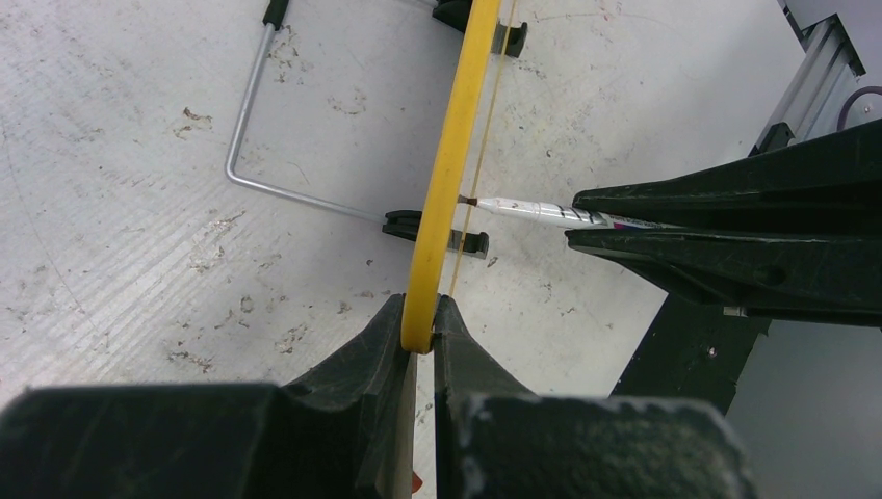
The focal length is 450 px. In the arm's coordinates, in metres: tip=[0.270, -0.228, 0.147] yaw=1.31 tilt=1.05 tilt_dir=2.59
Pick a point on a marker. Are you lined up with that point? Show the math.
Marker: pixel (546, 213)
Where the gripper would land if lowered vertically: (330, 301)
Error right in the picture ≈ 0.070 m
Error up in the picture ≈ 0.040 m
Picture right, in the arm's axes = (cos(yaw), sin(yaw)) = (cos(1.31), sin(1.31)) = (0.258, 0.966)
Picture up, in the arm's axes = (-sin(yaw), cos(yaw)) = (-0.966, 0.258)
Move = error right × picture right + error up × picture up = 0.070 × (0.258, 0.966) + 0.040 × (-0.966, 0.258) = (-0.021, 0.078) m
New position = tip + move = (0.270, -0.228) + (-0.021, 0.078) = (0.249, -0.150) m
Length of the move = √((-0.021)² + 0.078²) = 0.081 m
Lined up (within 0.02 m)? 0.081 ≥ 0.02, so no
